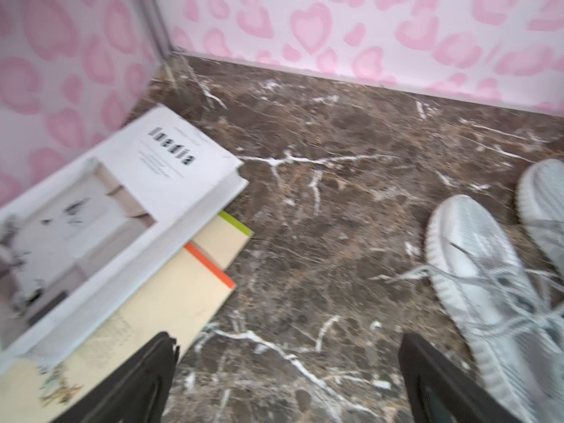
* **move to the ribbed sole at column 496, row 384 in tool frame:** right by 0.19 m, down by 0.15 m, forward by 0.07 m
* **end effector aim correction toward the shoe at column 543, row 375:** right by 0.23 m, down by 0.13 m
